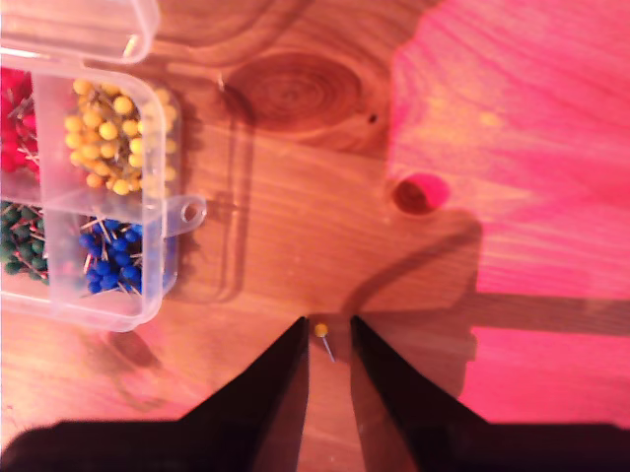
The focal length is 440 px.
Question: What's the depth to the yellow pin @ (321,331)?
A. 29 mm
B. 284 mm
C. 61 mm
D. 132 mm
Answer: D

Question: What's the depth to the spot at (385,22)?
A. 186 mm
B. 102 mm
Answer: B

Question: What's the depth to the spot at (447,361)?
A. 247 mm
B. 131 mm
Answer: B

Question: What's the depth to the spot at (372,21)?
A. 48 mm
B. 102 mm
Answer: B

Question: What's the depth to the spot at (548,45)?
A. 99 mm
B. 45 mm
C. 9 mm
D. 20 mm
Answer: A

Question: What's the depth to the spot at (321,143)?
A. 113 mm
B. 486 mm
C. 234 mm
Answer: A

